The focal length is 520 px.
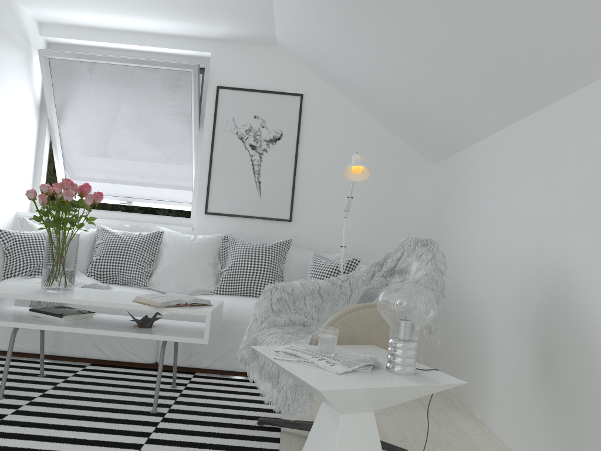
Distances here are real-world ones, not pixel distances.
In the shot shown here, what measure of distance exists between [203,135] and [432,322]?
271cm

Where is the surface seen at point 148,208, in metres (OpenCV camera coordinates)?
(-2.53, -0.28, 8.67)

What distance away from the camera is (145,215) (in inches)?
176

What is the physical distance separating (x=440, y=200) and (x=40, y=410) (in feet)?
9.93

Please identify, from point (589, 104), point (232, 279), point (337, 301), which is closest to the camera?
point (589, 104)

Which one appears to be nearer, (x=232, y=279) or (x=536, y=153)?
(x=536, y=153)

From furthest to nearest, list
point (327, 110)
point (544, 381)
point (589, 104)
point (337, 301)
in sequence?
point (327, 110), point (337, 301), point (544, 381), point (589, 104)

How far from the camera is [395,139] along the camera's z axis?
435cm

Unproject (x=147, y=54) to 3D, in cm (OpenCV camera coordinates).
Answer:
(-131, -147, 447)

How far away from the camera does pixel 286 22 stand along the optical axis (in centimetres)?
371

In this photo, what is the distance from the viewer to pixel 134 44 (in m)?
4.34

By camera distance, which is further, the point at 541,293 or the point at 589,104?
the point at 541,293

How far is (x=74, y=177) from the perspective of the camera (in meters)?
4.74

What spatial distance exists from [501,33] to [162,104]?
3004 mm

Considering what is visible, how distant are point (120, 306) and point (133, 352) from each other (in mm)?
798

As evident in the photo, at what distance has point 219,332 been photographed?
10.6 feet

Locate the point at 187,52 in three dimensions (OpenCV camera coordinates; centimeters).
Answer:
(-95, -146, 440)

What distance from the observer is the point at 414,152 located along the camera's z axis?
4348 millimetres

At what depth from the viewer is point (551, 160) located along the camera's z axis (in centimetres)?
233

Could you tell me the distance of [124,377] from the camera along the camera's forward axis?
9.98ft

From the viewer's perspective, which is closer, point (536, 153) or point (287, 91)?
point (536, 153)

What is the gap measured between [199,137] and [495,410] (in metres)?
3.09

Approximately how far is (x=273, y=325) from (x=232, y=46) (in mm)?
2755
